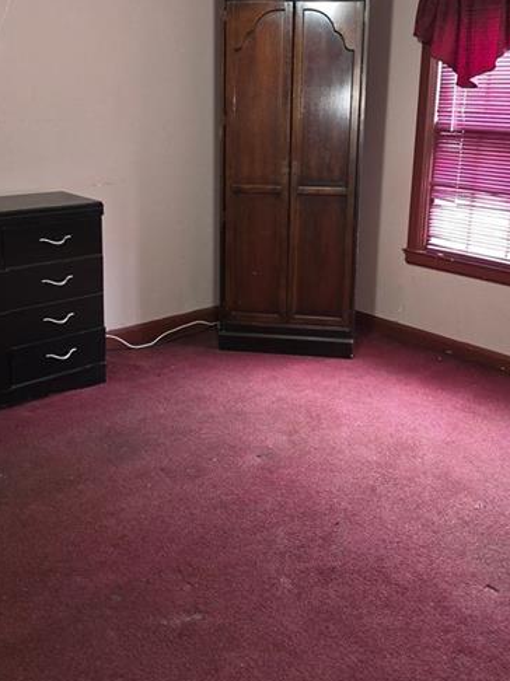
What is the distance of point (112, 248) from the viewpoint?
3.87 metres

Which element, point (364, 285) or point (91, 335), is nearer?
point (91, 335)

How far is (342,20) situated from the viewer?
3.40m

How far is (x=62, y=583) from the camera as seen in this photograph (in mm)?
2161

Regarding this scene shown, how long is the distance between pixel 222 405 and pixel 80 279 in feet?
2.96

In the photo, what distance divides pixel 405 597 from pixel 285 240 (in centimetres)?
215

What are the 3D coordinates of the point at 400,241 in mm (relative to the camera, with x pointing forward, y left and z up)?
(4163, -881, 603)

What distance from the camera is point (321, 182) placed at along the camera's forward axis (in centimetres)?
369

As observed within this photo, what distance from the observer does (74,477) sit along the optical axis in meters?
2.70

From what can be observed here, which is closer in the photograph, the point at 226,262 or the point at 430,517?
the point at 430,517

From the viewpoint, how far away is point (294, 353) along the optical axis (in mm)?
3969

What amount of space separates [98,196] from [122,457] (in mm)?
1569

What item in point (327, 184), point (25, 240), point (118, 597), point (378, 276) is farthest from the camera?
point (378, 276)

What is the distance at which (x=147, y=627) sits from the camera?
201cm

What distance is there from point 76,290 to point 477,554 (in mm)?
2076

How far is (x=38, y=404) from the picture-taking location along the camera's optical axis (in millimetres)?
3285

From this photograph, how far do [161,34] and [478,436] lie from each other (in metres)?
2.68

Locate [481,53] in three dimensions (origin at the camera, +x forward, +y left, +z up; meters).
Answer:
(3.40, -1.16, 1.46)

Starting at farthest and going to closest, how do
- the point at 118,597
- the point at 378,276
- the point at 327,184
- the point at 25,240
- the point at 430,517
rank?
the point at 378,276 → the point at 327,184 → the point at 25,240 → the point at 430,517 → the point at 118,597

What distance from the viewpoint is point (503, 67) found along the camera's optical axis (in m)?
3.42

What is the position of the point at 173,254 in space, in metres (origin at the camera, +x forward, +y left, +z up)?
(4.17, 0.49, 0.52)

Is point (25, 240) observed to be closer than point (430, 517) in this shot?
No

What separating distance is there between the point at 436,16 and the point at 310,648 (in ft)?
10.2
